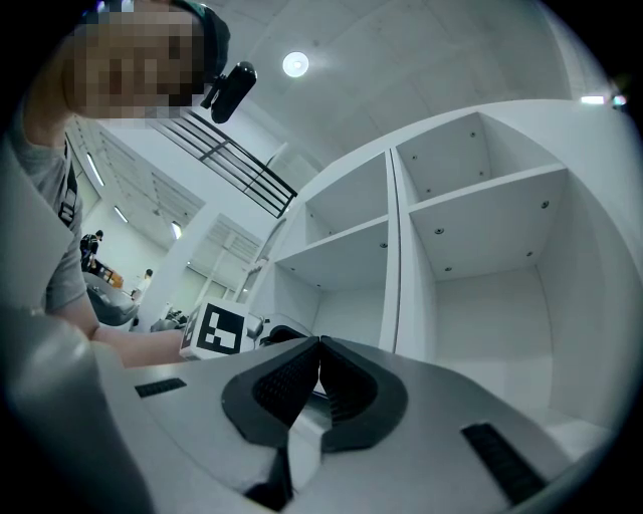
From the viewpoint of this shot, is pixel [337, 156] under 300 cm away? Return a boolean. False
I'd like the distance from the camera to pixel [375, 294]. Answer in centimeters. 44
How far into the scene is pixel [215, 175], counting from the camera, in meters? 1.63
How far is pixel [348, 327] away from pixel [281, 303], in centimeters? 23
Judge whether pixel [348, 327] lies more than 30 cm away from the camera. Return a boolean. True
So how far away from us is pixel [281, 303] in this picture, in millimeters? 484
